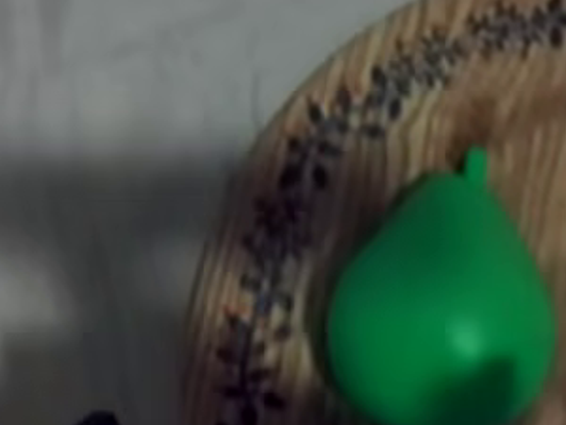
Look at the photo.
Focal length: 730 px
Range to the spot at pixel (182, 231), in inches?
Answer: 10.3
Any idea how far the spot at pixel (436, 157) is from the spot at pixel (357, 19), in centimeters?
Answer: 6.1
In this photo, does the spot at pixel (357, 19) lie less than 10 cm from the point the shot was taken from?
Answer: No
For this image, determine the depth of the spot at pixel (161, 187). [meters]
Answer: 0.265
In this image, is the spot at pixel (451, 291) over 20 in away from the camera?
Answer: No
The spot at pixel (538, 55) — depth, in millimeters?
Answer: 236
